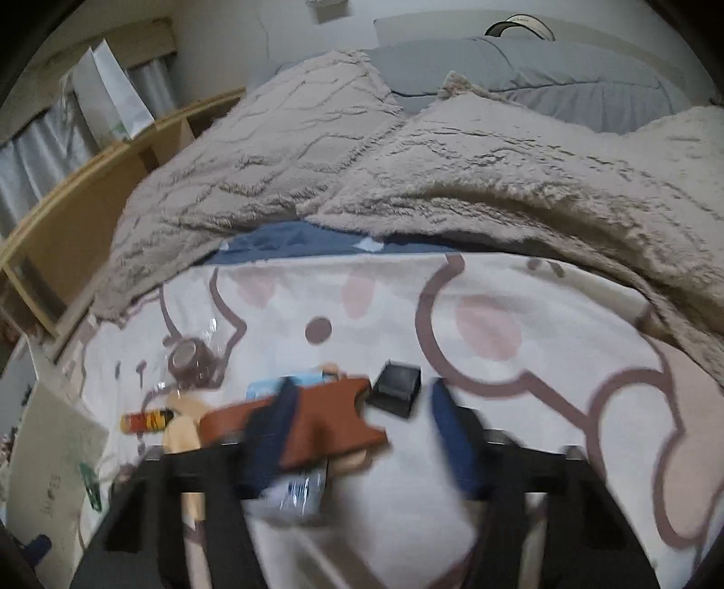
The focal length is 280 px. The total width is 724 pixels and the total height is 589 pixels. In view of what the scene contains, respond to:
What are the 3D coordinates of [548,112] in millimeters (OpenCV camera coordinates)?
(351, -381, 341)

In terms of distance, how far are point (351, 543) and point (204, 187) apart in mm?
498

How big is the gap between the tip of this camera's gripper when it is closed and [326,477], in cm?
5.6

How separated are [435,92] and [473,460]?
0.60 meters

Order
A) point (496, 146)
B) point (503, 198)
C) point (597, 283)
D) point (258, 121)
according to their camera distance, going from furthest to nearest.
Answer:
1. point (258, 121)
2. point (496, 146)
3. point (503, 198)
4. point (597, 283)

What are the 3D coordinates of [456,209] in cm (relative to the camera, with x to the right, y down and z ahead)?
(8.2, -9.1, 22.7)

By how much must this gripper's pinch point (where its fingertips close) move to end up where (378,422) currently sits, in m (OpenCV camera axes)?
(0.007, 0.031, 0.032)

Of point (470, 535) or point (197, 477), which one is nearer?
point (197, 477)

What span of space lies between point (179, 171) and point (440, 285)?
0.51m

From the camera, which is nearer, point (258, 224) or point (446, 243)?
point (446, 243)

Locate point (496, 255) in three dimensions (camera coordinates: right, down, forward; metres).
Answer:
(0.095, -0.040, 0.182)

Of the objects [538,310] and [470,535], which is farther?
[538,310]

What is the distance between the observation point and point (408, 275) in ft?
0.69

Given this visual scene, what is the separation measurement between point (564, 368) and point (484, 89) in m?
0.53

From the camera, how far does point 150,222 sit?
348 mm

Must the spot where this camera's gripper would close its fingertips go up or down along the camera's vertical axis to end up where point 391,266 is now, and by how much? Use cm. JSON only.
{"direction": "up", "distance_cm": 7.3}

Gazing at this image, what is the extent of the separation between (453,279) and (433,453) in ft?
0.39

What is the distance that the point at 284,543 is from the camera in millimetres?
117

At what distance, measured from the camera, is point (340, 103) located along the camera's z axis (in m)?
0.39

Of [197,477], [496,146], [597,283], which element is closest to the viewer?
[197,477]

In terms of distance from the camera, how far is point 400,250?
252 mm

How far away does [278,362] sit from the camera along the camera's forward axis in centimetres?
21.3

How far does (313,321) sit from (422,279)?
93mm

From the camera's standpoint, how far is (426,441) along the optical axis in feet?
0.48

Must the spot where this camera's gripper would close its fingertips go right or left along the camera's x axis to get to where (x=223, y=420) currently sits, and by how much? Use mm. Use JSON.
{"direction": "left", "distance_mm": 80}

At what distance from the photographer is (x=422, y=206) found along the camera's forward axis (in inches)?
9.72

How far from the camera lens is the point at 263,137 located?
395 millimetres
